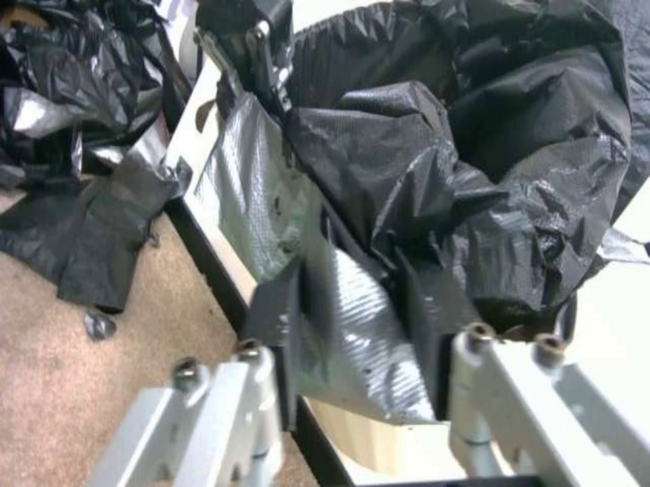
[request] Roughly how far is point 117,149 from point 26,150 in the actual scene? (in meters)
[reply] 0.130 m
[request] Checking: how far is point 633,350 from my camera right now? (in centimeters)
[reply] 40.1 cm
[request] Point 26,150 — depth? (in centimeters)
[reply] 50.9 cm
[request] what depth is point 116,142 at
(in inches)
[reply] 24.3 in
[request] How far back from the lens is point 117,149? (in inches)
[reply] 24.1 in
